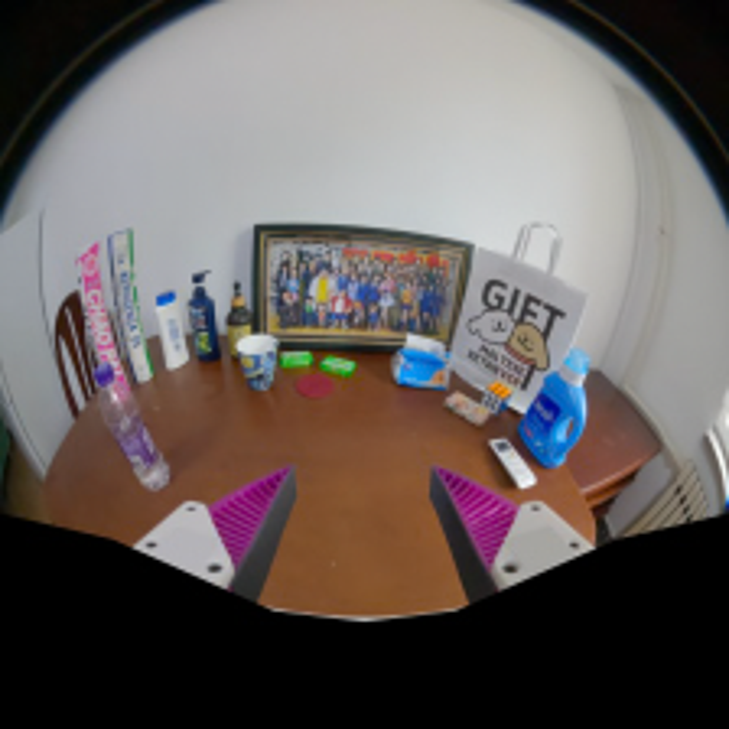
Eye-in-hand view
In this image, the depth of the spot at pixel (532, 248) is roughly 79.2 centimetres.
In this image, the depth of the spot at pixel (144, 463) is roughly 31.2 centimetres.
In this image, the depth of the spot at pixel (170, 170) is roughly 52.3 centimetres.
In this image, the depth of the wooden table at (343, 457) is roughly 48.5 centimetres.
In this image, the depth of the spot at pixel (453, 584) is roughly 28.9 centimetres.
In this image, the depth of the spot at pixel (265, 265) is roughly 68.3 centimetres.
